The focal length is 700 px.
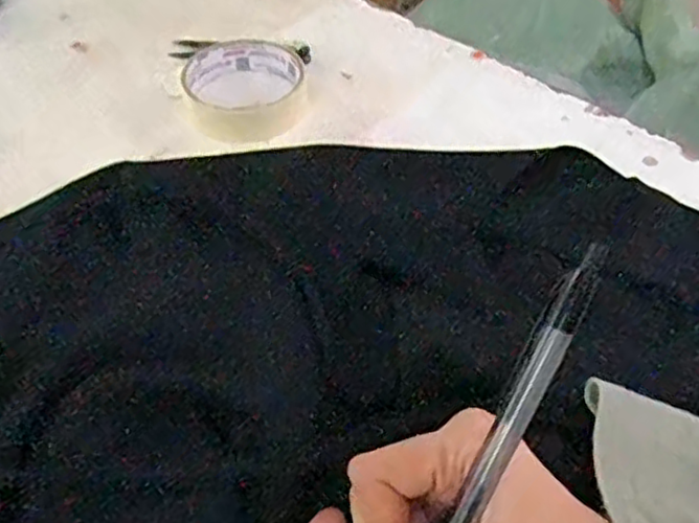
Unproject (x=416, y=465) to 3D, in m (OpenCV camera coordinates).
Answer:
(0.022, 0.067, 0.229)

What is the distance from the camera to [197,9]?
565 millimetres

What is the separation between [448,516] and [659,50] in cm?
73.7

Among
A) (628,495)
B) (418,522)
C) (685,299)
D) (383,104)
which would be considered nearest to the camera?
(418,522)

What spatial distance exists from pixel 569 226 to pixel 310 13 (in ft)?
0.937

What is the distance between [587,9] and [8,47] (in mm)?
628

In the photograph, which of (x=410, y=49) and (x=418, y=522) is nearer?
(x=418, y=522)

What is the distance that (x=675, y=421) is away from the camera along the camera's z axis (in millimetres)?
305

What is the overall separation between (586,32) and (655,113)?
4.93 inches

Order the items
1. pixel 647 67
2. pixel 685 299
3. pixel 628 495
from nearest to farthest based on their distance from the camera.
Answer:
pixel 628 495 < pixel 685 299 < pixel 647 67

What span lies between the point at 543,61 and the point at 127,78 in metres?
0.542

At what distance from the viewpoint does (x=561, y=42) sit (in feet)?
2.761

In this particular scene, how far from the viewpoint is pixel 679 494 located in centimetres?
26.7

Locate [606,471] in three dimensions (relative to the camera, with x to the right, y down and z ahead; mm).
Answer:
(96, 79, 263)

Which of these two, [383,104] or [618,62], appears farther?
[618,62]

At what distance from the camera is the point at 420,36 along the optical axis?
20.97 inches

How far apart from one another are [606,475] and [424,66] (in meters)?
0.337

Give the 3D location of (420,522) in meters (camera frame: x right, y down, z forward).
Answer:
(0.022, 0.083, 0.223)

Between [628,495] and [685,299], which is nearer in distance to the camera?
[628,495]

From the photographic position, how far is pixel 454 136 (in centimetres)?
46.0

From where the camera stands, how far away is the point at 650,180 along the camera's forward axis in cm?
43.3

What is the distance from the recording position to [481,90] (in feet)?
1.630

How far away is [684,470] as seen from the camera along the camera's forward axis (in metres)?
0.280
